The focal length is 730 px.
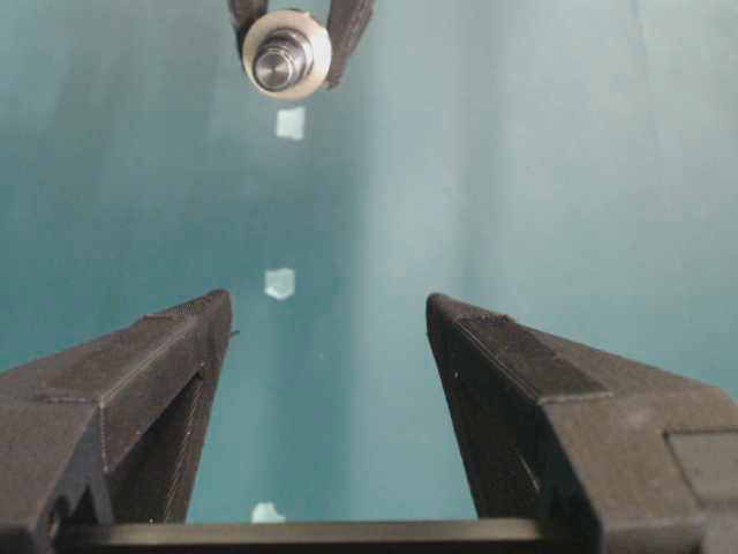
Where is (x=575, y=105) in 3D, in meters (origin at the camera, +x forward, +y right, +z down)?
(0.349, 0.105, -0.079)

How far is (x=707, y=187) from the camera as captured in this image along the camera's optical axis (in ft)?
1.111

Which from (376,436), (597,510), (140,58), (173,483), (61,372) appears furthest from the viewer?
(140,58)

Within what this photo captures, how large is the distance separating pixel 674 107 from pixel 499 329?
0.287 metres

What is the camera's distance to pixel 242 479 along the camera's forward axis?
25.5cm

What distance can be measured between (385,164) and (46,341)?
0.153 metres

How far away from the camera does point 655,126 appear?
1.149 ft

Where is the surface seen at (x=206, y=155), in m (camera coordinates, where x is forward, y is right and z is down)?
(0.307, -0.062, -0.049)

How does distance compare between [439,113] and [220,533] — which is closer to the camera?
[220,533]

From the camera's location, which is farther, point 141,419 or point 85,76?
point 85,76

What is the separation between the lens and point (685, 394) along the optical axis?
0.280 ft

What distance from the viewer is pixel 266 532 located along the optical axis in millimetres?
74

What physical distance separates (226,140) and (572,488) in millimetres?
261

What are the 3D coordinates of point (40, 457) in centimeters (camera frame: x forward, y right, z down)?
(7.6, -3.3, 1.9)

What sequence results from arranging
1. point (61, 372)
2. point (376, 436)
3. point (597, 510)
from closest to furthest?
point (597, 510)
point (61, 372)
point (376, 436)

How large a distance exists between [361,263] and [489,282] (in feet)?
0.175

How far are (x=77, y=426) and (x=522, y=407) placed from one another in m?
0.052

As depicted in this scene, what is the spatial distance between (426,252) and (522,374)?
0.209 metres

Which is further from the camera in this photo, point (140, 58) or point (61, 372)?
point (140, 58)

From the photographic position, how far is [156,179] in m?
0.298

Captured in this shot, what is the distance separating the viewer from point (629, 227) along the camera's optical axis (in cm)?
32.2

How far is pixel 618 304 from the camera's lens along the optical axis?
30.5 centimetres

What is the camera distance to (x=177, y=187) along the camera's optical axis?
11.73 inches
